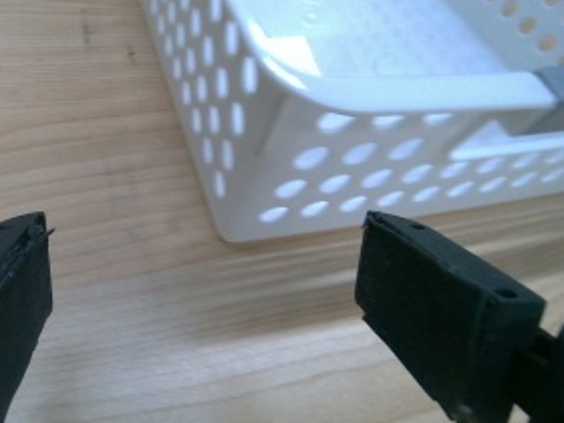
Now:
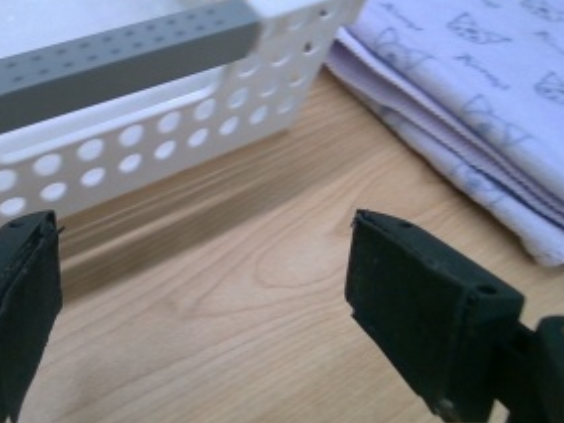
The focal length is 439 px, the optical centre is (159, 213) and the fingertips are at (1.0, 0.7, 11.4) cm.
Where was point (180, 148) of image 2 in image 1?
[535, 180]
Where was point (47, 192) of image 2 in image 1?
[423, 193]
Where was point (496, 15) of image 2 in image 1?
out of view
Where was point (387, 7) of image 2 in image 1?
out of view
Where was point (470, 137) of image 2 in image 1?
out of view
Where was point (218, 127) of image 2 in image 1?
out of view
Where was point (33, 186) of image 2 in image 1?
[424, 185]
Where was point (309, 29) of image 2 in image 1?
out of view
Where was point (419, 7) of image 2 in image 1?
out of view
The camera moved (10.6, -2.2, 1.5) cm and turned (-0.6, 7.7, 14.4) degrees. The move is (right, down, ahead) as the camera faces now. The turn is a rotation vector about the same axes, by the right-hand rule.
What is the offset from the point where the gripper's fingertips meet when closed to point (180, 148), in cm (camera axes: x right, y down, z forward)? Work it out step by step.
Same point in image 1: (535, 180)
Lens distortion: small
Corrected for the turn = (535, 180) rotated by (0.6, -7.7, -14.4) degrees = (426, 102)
Disparity in x = 426 - 180 = 246 px
Pixels from centre = 426 - 159 = 267 px
Depth = (focal length × move right - pixels from centre × move ahead) / disparity = (439 × 10.6 - 267 × 1.5) / 246 = (4653.4 - 400.5) / 246 = 4252.9 / 246 = 17.3 cm
Right of the camera = (x - centre x) × depth / focal length = (180 - 159) × 17.3 / 439 = 0.8 cm
Down from the camera = (y - centre y) × depth / focal length = (148 - 213) × 17.3 / 439 = -2.6 cm
From the fingertips = (right, down, depth) - fingertips = (0.8, -2.6, 17.3) - (1.0, 0.7, 11.4) = (-0.2, -3.3, 5.9) cm
Between the fingers? no
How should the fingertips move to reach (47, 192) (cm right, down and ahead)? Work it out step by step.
Same point in image 1: (423, 193)
Lens distortion: small
Corrected for the turn = (423, 193) rotated by (0.6, -7.7, -14.4) degrees = (336, 136)
Disparity in x = 336 - 47 = 289 px
Pixels from centre = 336 - 159 = 177 px
Depth = (focal length × move right - pixels from centre × move ahead) / disparity = (439 × 10.6 - 177 × 1.5) / 289 = (4653.4 - 265.5) / 289 = 4387.9 / 289 = 15.2 cm
Right of the camera = (x - centre x) × depth / focal length = (47 - 159) × 15.2 / 439 = -3.9 cm
Down from the camera = (y - centre y) × depth / focal length = (192 - 213) × 15.2 / 439 = -0.7 cm
From the fingertips = (right, down, depth) - fingertips = (-3.9, -0.7, 15.2) - (1.0, 0.7, 11.4) = (-4.9, -1.4, 3.8) cm
Between the fingers? no
